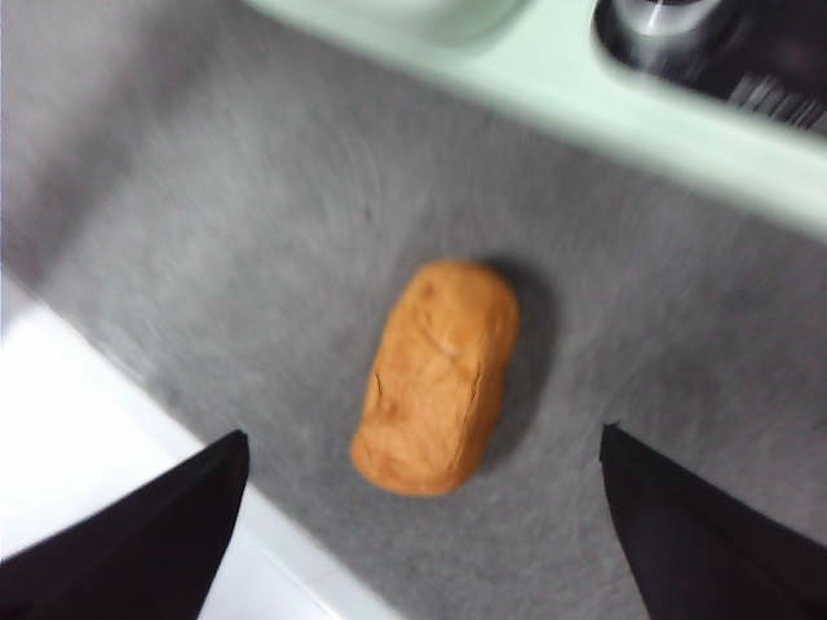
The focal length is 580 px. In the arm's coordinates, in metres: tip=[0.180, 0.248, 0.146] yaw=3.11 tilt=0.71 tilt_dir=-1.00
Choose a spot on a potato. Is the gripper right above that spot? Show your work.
Potato: at (437, 373)
Spot straight below the gripper: (559, 439)
Gap right in the picture: about -0.031 m
Gap up in the picture: about 0.022 m
Picture right, in the arm's axes = (cos(yaw), sin(yaw)) = (cos(3.11), sin(3.11)) = (-1.000, 0.032)
Picture up, in the arm's axes = (-sin(yaw), cos(yaw)) = (-0.032, -1.000)
Move = gap right * picture right + gap up * picture up = -0.031 * (-1.000, 0.032) + 0.022 * (-0.032, -1.000) = (0.030, -0.023) m
Target = tip + move = (0.180, 0.248) + (0.030, -0.023) = (0.210, 0.225) m
Distance to move = sqrt(0.030^2 + (-0.023)^2) = 0.038 m
Lined up (within 0.02 m)? 0.038 >= 0.02, so no
